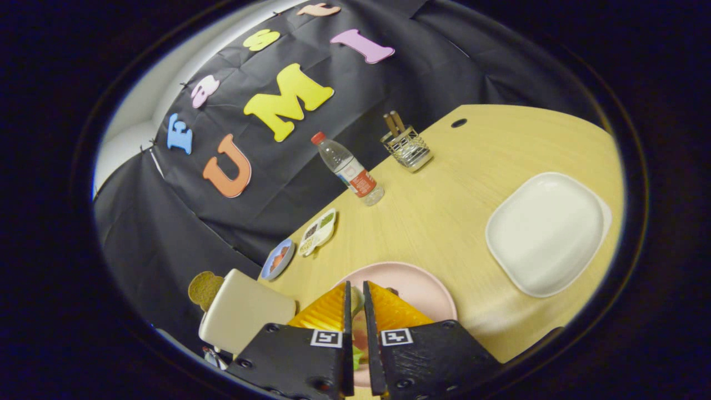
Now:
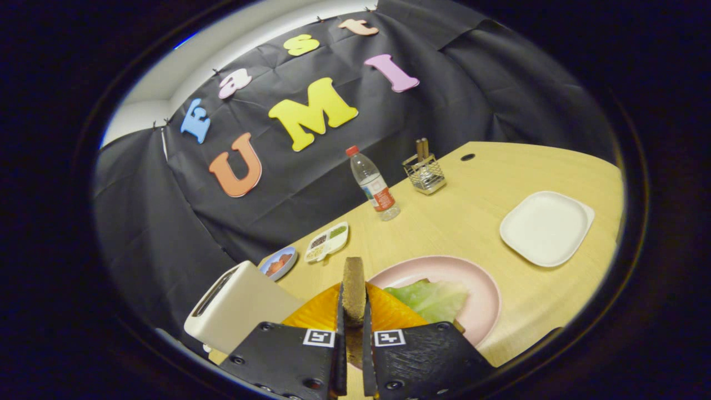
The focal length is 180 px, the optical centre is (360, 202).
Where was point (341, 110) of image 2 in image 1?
[315, 92]
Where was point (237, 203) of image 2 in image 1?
[236, 202]
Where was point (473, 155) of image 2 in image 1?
[465, 121]
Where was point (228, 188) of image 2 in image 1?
[224, 190]
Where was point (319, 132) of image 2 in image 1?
[298, 118]
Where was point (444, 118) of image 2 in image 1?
[429, 82]
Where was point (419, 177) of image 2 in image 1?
[401, 153]
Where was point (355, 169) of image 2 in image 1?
[325, 157]
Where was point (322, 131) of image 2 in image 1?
[300, 116]
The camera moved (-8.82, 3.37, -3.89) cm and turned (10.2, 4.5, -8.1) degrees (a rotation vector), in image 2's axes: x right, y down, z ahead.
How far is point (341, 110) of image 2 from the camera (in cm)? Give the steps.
Same point in image 1: (315, 92)
Lens distortion: too large to triangulate
Depth ≈ 74.6 cm
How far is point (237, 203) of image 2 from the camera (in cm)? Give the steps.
Same point in image 1: (236, 202)
Lens distortion: too large to triangulate
Depth ≈ 78.2 cm
